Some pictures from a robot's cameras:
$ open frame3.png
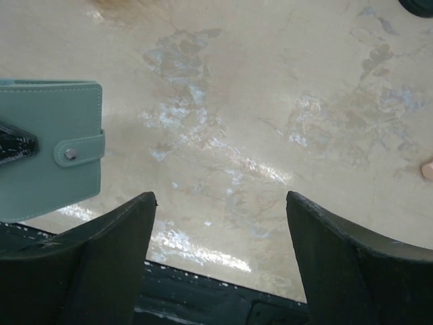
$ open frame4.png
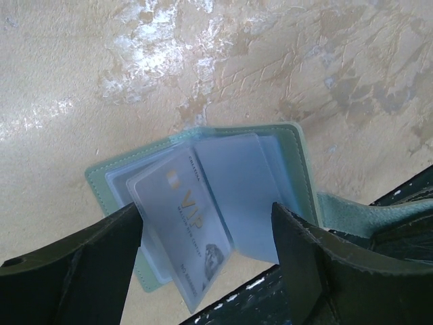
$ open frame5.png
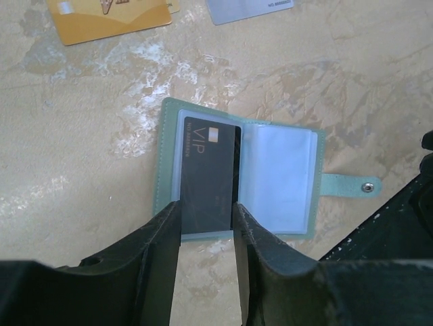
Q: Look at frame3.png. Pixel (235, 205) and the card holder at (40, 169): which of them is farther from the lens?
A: pixel (235, 205)
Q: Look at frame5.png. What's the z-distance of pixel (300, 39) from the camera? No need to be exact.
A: 25 cm
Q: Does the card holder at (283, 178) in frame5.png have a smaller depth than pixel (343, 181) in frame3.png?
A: yes
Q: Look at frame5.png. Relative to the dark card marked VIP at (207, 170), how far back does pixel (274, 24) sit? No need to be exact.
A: 4 cm
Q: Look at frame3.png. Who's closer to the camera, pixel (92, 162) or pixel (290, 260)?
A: pixel (92, 162)
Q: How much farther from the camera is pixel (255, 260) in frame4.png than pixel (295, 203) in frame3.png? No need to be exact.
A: 9 cm
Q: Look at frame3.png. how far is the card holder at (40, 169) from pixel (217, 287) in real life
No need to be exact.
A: 28 cm
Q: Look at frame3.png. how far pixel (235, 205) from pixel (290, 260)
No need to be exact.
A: 12 cm
